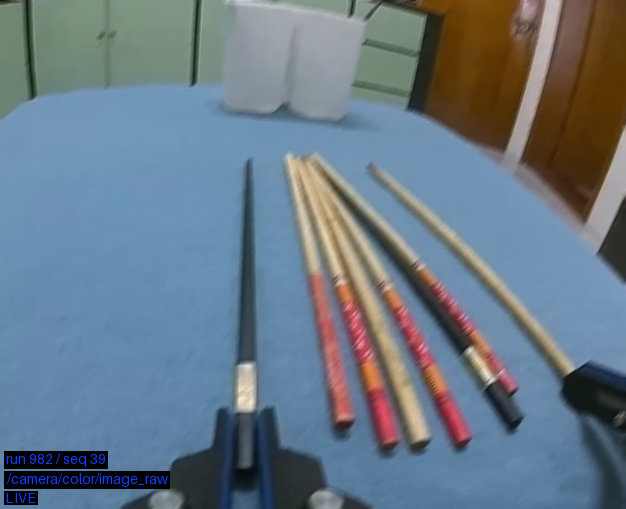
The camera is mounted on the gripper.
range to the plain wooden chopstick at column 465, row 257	24.7 centimeters
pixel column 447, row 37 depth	239.0 centimeters
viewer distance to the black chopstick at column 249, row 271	19.1 centimeters
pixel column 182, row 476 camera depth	8.2 centimeters
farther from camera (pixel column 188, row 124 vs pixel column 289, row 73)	Pixel column 289, row 73
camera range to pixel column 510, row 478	12.6 centimeters
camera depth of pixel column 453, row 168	40.5 centimeters
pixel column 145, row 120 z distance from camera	36.8 centimeters
